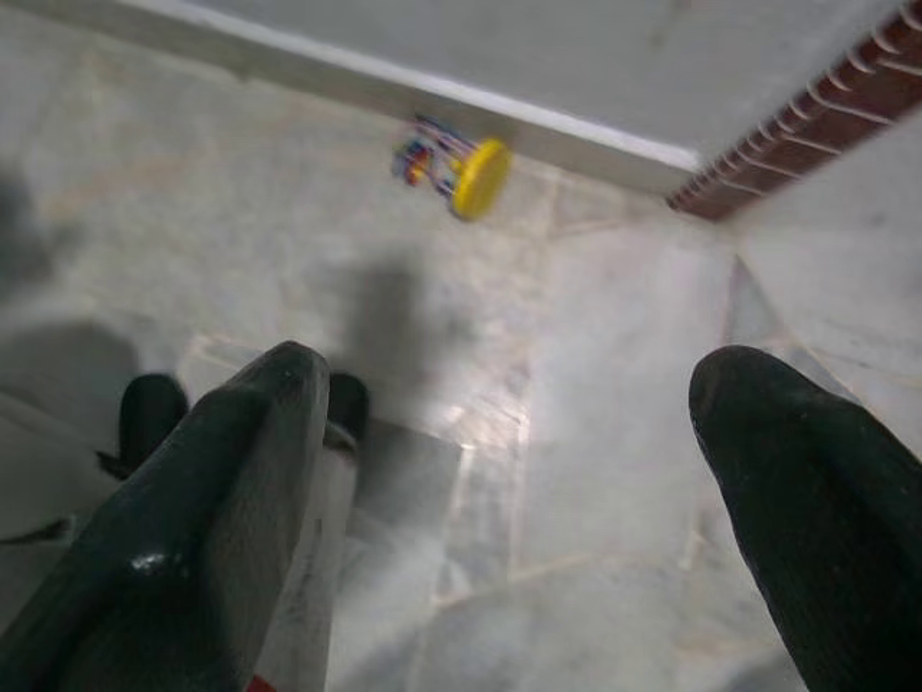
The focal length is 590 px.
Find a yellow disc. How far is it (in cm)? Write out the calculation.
Location: (481, 179)
Opposite edges: (464, 218), (497, 140)
Size in pixels = sqrt((497 - 464)^2 + (218 - 140)^2) = 85 px
True size ≈ 8.5 cm
Distance = focal length * true size / size in pixels = 590 * 8.5 / 85 = 59.0 cm
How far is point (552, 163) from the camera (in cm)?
64.3
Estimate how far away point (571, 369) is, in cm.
63.7
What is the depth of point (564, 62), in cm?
48.0
